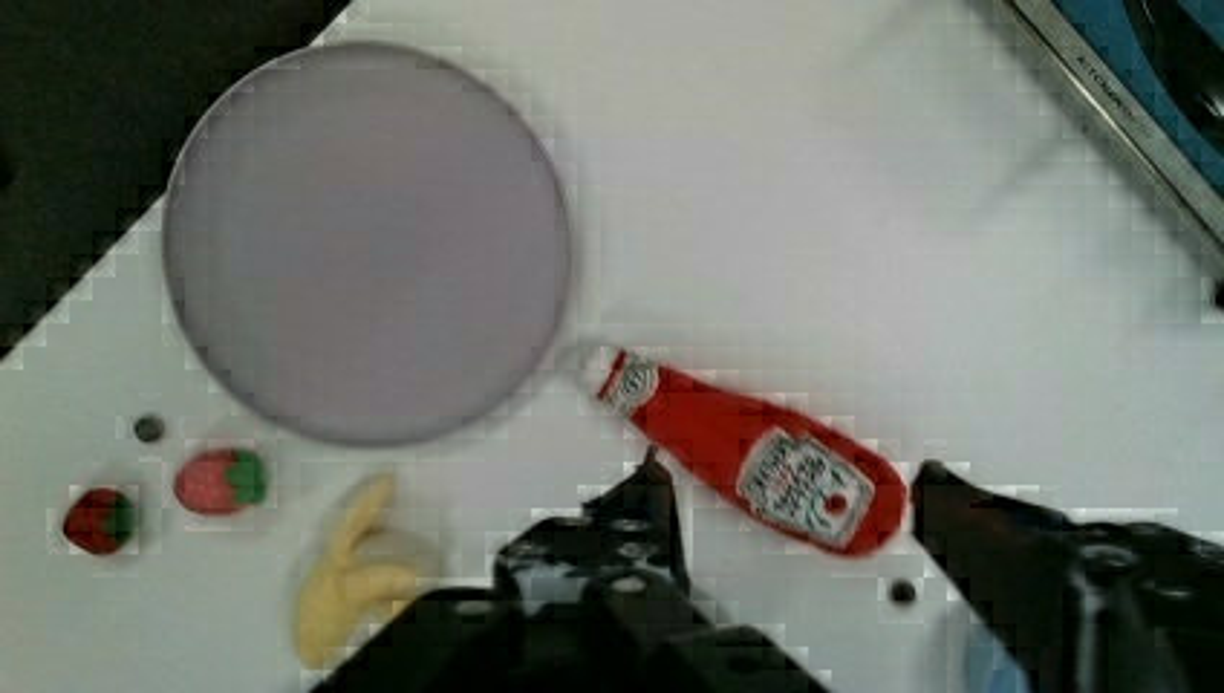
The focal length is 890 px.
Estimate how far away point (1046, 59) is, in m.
0.56
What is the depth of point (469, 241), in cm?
54.4
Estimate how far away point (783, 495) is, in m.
0.52
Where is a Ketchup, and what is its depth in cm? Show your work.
Location: (798, 474)
Opposite edges: (580, 367), (895, 525)
Apparent span = √((895 - 580)² + (525 - 367)²) = 352 px
Physical span ≈ 20.9 cm
Distance = focal length · physical span / apparent span = 890 · 20.9 / 352 = 52.8 cm
